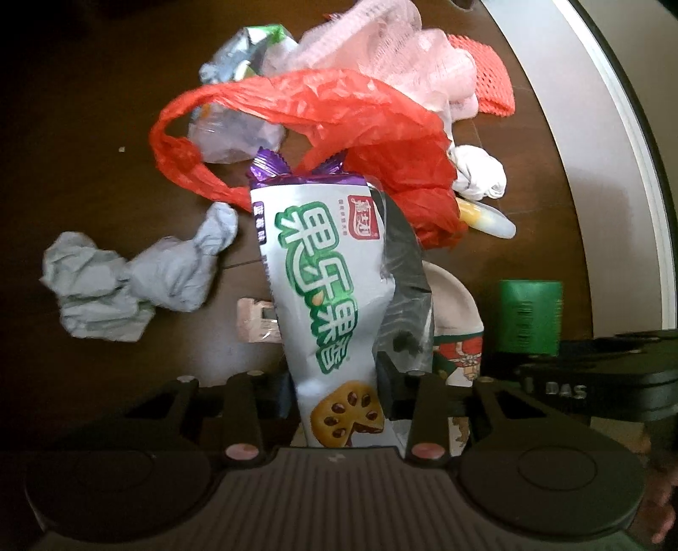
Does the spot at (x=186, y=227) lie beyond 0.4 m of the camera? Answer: No
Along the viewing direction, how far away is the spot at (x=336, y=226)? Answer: About 11.0 cm from the camera.
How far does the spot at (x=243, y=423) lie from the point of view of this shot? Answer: Its depth is about 7.1 cm.
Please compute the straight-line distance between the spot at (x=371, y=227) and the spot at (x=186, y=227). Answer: It comes to 15.7 cm.
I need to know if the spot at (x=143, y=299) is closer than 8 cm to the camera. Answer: No
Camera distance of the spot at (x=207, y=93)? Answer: 13.3 cm, roughly.
